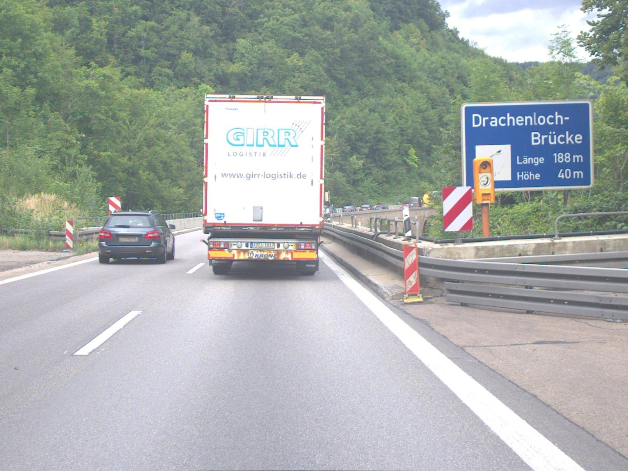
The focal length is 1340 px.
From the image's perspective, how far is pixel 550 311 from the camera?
19.1 meters

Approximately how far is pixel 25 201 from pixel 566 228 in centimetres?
3341

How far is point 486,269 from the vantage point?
20281mm

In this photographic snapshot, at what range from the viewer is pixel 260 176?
27.5 meters

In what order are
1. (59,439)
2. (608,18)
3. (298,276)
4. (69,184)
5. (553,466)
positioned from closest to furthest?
(553,466) < (59,439) < (608,18) < (298,276) < (69,184)

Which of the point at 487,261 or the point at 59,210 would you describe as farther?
the point at 59,210

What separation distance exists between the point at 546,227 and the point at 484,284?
785 centimetres

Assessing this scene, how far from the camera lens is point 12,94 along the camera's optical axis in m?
75.4

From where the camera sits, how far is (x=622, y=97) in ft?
124

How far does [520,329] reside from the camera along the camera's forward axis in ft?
55.6

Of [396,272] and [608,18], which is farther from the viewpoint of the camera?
[396,272]

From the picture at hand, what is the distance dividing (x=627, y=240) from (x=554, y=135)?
8.09 meters

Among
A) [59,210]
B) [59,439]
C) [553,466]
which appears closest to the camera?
[553,466]

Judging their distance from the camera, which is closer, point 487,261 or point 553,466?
point 553,466

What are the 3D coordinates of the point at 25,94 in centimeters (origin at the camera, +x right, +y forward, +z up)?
(-1630, 7566, 792)

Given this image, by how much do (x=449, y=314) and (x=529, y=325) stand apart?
220 cm

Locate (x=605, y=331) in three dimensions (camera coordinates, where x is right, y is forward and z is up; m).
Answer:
(3.50, 16.22, -1.15)

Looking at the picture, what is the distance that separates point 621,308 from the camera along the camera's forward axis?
1745 centimetres

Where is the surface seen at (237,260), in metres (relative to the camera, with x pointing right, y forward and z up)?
(-1.72, 30.14, -0.57)

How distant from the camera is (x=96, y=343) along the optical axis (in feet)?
48.8

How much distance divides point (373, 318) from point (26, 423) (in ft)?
32.6

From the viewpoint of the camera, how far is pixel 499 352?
14453mm

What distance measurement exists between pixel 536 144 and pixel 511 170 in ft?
2.78
